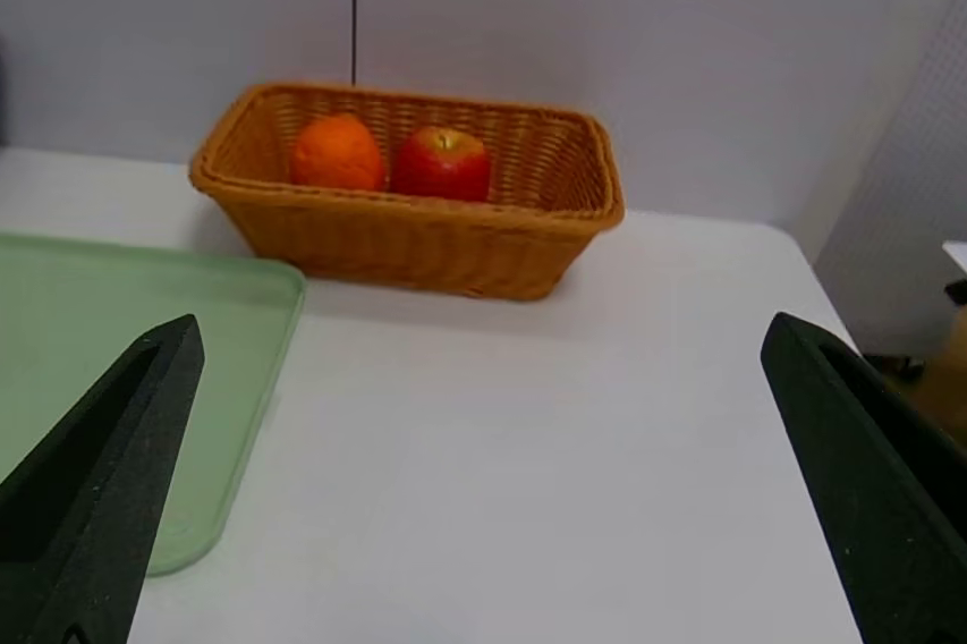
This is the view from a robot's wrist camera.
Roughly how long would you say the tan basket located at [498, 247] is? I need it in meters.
0.280 meters
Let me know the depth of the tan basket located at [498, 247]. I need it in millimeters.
496 millimeters
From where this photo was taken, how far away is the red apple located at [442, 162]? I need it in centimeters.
53.5 centimeters
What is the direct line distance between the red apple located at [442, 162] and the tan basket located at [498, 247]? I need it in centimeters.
8.6 centimeters
